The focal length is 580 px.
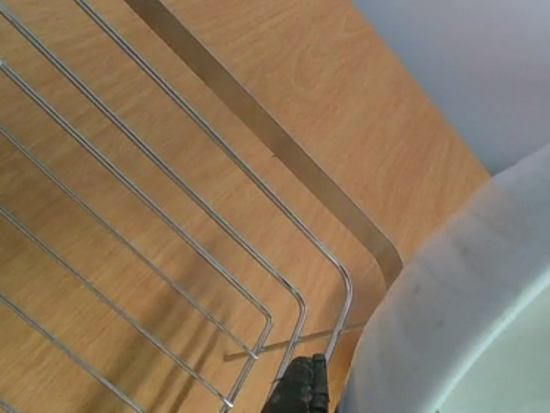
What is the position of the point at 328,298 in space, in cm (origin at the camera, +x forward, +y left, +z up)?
(40.7, -3.8, -6.5)

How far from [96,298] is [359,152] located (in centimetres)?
29.0

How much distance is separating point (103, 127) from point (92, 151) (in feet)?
0.082

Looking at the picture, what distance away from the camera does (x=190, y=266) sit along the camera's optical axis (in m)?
0.347

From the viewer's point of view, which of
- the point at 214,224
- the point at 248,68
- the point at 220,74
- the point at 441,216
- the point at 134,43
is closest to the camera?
the point at 220,74

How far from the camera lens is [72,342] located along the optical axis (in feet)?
0.933

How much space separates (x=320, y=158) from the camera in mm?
479

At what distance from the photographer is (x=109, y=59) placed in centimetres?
37.9

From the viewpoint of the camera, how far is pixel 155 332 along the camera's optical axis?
31.3 centimetres

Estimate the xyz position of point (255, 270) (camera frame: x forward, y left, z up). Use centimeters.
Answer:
(37.6, 1.1, -4.1)

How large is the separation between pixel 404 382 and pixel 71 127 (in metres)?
0.302

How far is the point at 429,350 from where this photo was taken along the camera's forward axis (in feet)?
0.192

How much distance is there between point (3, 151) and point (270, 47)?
263 mm

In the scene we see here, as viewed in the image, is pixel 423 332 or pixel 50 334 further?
pixel 50 334

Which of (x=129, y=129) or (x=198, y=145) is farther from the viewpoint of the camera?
(x=198, y=145)

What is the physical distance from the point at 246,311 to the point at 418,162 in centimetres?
30.2

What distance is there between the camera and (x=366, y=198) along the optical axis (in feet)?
1.621

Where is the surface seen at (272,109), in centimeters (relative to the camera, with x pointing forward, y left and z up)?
(46.5, 0.1, 7.8)

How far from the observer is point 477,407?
0.338ft

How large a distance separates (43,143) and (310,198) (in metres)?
0.196

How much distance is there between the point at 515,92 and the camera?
676 mm

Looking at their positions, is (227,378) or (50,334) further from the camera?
(227,378)

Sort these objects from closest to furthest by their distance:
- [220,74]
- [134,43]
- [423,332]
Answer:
[423,332] → [220,74] → [134,43]
